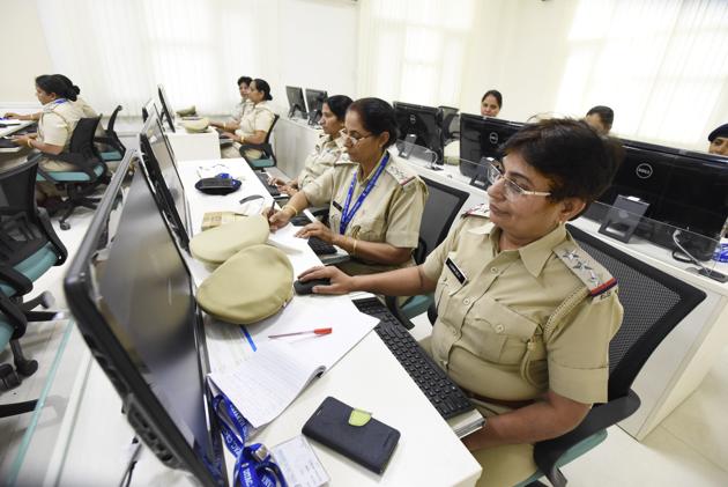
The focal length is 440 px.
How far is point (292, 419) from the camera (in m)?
0.76
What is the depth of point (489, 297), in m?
0.95
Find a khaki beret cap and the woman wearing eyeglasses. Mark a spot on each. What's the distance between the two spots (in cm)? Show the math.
Khaki beret cap: pixel (249, 286), depth: about 98.7 cm
Woman wearing eyeglasses: pixel (364, 196), depth: about 151.0 cm
Gap in the image plane: about 37.0 cm
Depth gap = 151.0 - 98.7 = 52.3 cm
Total distance = sqrt(gap in the image plane^2 + depth gap^2) = sqrt(37.0^2 + 52.3^2) = 64.1 cm
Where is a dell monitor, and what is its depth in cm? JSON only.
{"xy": [164, 177], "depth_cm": 124.5}
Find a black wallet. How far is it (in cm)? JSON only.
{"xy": [350, 436], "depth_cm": 72.3}
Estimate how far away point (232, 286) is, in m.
0.97
